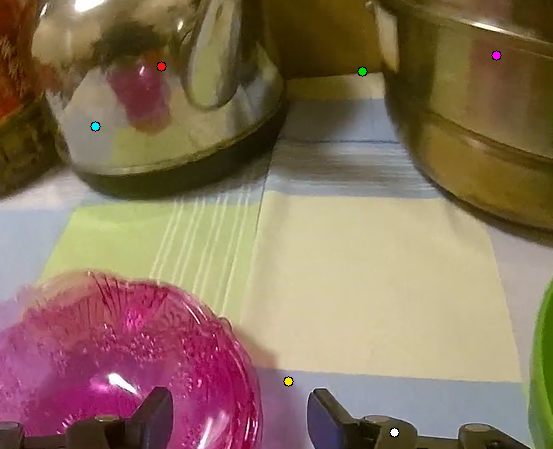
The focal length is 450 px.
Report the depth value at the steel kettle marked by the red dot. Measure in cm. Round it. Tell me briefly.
32 cm, roughly.

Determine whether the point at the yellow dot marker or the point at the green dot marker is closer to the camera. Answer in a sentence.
The point at the yellow dot marker sits closer.

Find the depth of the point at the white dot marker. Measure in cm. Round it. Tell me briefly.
9 cm or so.

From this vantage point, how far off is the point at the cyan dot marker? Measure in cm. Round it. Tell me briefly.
Estimated at 35 cm.

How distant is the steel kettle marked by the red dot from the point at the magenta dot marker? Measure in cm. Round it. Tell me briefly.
Roughly 23 cm.

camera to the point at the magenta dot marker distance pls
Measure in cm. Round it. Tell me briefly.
Close to 22 cm.

